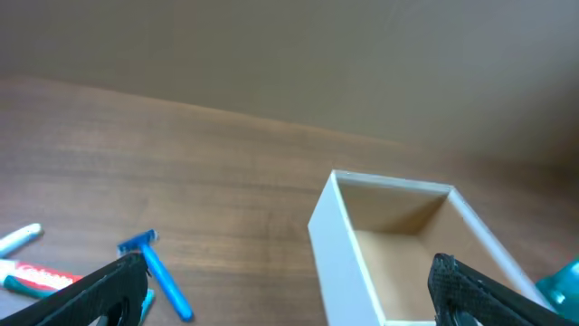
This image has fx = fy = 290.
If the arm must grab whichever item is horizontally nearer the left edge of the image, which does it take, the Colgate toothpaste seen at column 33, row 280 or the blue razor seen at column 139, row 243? The Colgate toothpaste.
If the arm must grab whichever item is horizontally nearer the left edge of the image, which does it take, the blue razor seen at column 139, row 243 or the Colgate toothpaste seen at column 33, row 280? The Colgate toothpaste.
